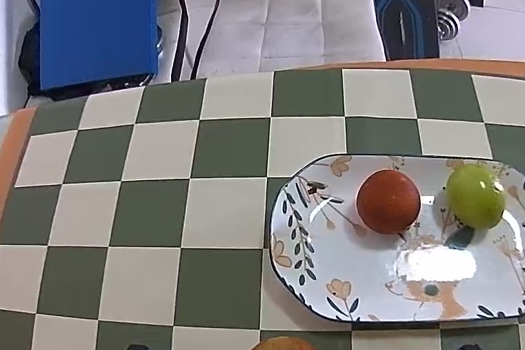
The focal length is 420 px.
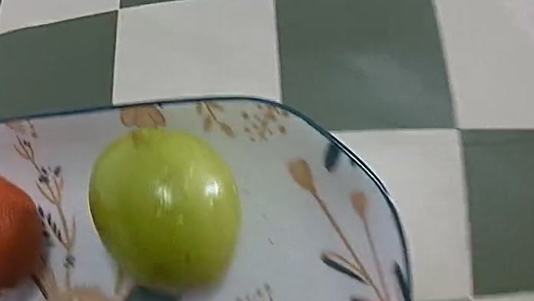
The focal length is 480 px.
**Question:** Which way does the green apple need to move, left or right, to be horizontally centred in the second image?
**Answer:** right

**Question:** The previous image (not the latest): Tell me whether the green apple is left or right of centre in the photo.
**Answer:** right

